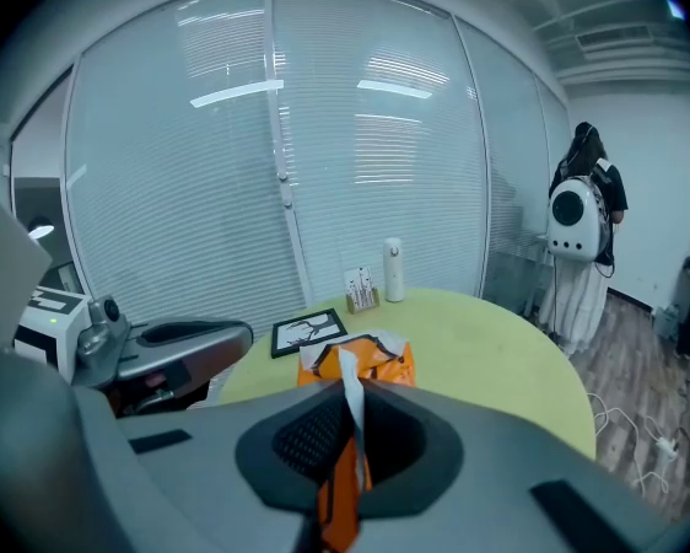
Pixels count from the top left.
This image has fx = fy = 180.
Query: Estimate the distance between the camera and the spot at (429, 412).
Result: 61 millimetres
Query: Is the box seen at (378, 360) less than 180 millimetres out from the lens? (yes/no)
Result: yes
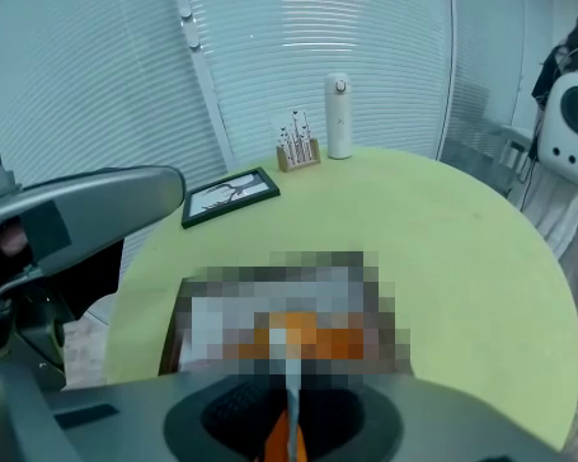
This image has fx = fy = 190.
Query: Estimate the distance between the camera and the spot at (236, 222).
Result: 333 millimetres
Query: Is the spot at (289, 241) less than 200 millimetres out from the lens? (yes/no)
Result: no
